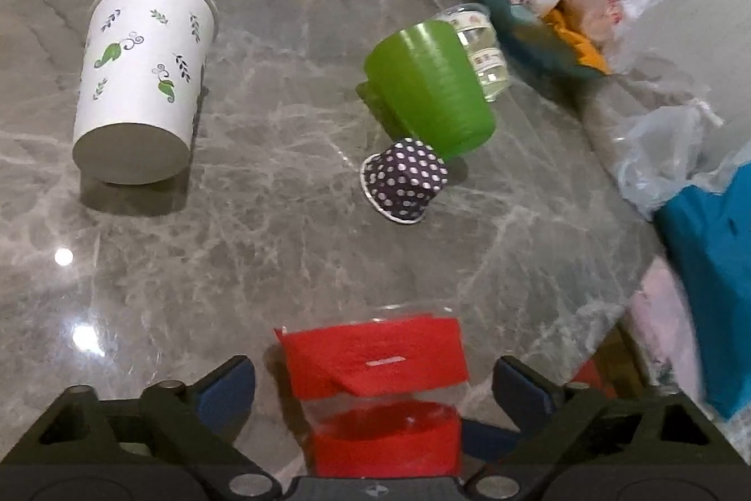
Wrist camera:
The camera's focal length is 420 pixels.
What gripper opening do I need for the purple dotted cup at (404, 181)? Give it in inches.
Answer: 1.7
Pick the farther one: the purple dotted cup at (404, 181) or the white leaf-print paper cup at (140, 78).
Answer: purple dotted cup
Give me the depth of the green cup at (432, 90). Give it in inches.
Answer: 9.5
